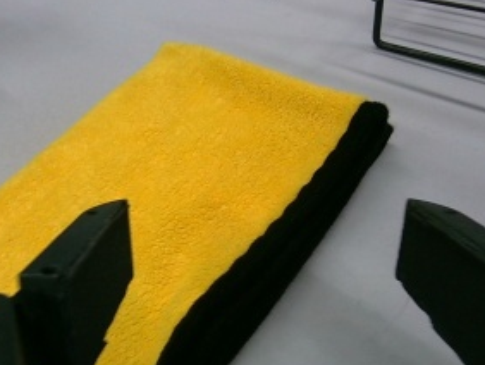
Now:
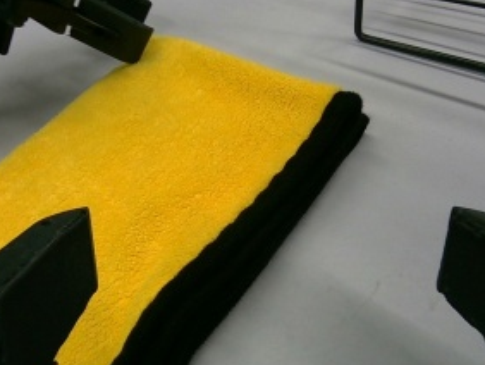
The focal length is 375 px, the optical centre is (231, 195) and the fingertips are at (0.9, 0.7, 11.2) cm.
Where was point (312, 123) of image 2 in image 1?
[338, 134]
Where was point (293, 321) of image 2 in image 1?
[323, 335]
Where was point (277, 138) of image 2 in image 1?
[302, 148]
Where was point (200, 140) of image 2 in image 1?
[223, 150]
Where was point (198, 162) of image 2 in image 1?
[223, 172]
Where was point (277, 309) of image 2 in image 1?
[307, 322]
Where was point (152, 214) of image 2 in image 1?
[177, 226]
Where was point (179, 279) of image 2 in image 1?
[211, 293]
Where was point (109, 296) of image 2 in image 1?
[137, 310]
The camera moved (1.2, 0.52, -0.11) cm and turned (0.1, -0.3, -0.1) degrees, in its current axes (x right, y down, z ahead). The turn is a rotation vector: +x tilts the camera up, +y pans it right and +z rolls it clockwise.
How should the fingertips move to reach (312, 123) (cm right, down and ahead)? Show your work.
Match in image 1: (338, 134)
Lens distortion: small
Corrected for the turn = (338, 134) rotated by (-0.1, 0.3, 0.1) degrees = (340, 135)
Parallax in x = 340 − 312 = 28 px
Pixels from centre = 340 − 231 = 109 px
Depth = (focal length × move right − pixels from centre × move ahead) / parallax = (375 × 1.2 − 109 × (-0.11)) / 28 = (450 − (-11.99)) / 28 = 461.99 / 28 = 16.5 cm
Right of the camera = (x − centre x) × depth / focal length = (312 − 231) × 16.5 / 375 = 3.6 cm
Down from the camera = (y − centre y) × depth / focal length = (123 − 195) × 16.5 / 375 = -3.2 cm
From the fingertips = (right, down, depth) − fingertips = (3.6, -3.2, 16.5) − (0.9, 0.7, 11.2) = (2.7, -3.9, 5.3) cm
Between the fingers? no
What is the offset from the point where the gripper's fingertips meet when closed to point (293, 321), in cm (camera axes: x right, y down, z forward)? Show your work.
Match in image 1: (323, 335)
Lens distortion: small
Corrected for the turn = (323, 335) rotated by (-0.1, 0.3, 0.1) degrees = (325, 336)
Parallax in x = 325 − 293 = 32 px
Pixels from centre = 325 − 231 = 94 px
Depth = (focal length × move right − pixels from centre × move ahead) / parallax = (375 × 1.2 − 94 × (-0.11)) / 32 = (450 − (-10.34)) / 32 = 460.34 / 32 = 14.4 cm
Right of the camera = (x − centre x) × depth / focal length = (293 − 231) × 14.4 / 375 = 2.4 cm
Down from the camera = (y − centre y) × depth / focal length = (321 − 195) × 14.4 / 375 = 4.8 cm
From the fingertips = (right, down, depth) − fingertips = (2.4, 4.8, 14.4) − (0.9, 0.7, 11.2) = (1.5, 4.1, 3.2) cm
Between the fingers? no
